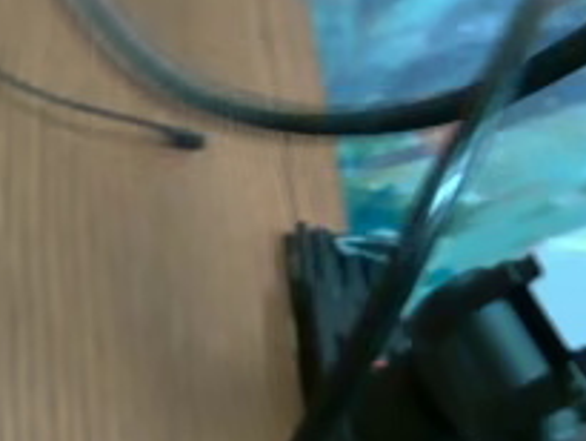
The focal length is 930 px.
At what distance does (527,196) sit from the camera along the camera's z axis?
1303mm

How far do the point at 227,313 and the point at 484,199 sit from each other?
793 millimetres

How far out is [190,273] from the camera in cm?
56.4

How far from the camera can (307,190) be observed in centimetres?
67.6

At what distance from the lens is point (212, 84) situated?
683mm

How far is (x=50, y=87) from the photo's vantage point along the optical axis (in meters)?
0.58

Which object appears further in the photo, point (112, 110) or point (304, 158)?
point (304, 158)

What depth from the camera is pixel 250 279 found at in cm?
59.1

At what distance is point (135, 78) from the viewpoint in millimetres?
637

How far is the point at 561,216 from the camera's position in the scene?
1340 millimetres

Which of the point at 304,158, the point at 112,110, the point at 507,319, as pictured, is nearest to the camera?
the point at 507,319

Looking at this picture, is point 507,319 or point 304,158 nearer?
point 507,319

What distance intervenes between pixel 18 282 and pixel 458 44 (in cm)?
72.0

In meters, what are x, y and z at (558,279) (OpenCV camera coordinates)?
(0.106, 0.026, 0.413)

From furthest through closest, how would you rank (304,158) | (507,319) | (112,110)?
(304,158) > (112,110) > (507,319)

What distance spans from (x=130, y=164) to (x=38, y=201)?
0.08 m

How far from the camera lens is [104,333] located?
0.50 metres

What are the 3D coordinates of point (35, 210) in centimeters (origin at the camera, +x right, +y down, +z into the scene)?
(-14.7, -0.7, 52.2)

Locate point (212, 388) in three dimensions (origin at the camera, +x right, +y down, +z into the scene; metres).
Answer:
(-0.046, 0.095, 0.524)

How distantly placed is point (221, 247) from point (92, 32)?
0.18 metres

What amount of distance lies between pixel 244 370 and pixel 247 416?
3.1 cm

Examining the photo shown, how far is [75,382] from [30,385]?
0.087 ft
